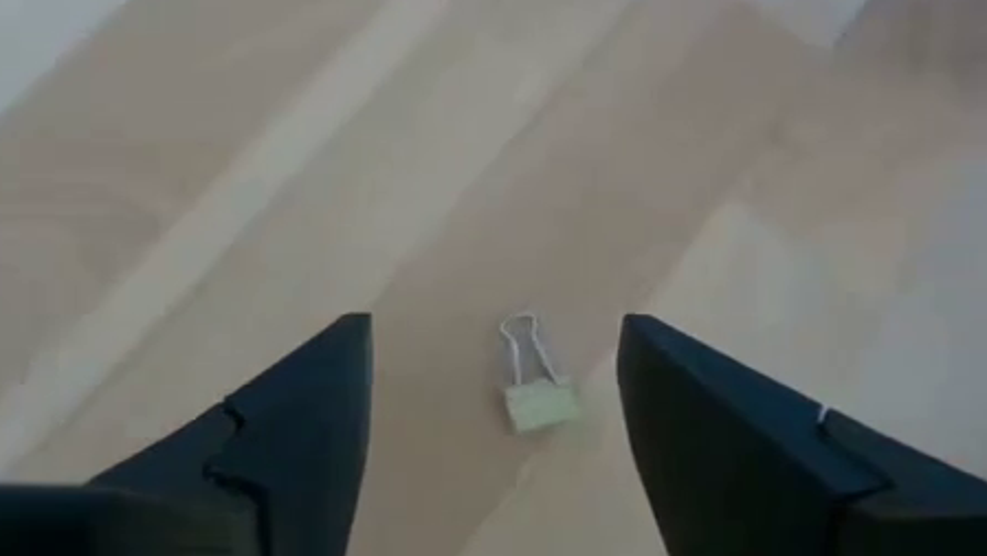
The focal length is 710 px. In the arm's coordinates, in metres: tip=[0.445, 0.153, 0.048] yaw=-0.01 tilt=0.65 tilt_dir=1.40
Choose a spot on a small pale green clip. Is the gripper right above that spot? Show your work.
Small pale green clip: at (533, 387)
Where the gripper would land: (433, 375)
Gap right in the picture ≈ 0.022 m
Gap up in the picture ≈ -0.003 m
Picture right, in the arm's axes = (cos(yaw), sin(yaw)) = (cos(-0.01), sin(-0.01)) = (1.000, -0.010)
Picture up, in the arm's axes = (-sin(yaw), cos(yaw)) = (0.010, 1.000)
Move = gap right * picture right + gap up * picture up = 0.022 * (1.000, -0.010) + (-0.003) * (0.010, 1.000) = (0.022, -0.003) m
Target = tip + move = (0.445, 0.153) + (0.022, -0.003) = (0.467, 0.150) m
Length of the move = sqrt(0.022^2 + (-0.003)^2) = 0.022 m
Lined up (within 0.02 m)? 0.022 >= 0.02, so no
